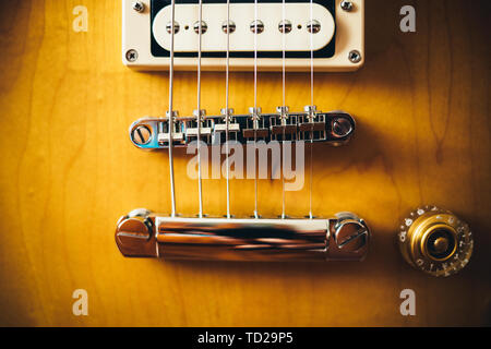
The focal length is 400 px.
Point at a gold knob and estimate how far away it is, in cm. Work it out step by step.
Position in the image: (435, 241)
Endpoints: (403, 224), (468, 259)
Span in the image = √((468 − 403)² + (259 − 224)²) = 74 px
Actual span ≈ 2.7 cm
Depth = focal length × actual span / span in the image = 400 × 2.7 / 74 = 14.6 cm
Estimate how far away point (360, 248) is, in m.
0.140
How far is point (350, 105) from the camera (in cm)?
15.0
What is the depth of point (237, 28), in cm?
14.2
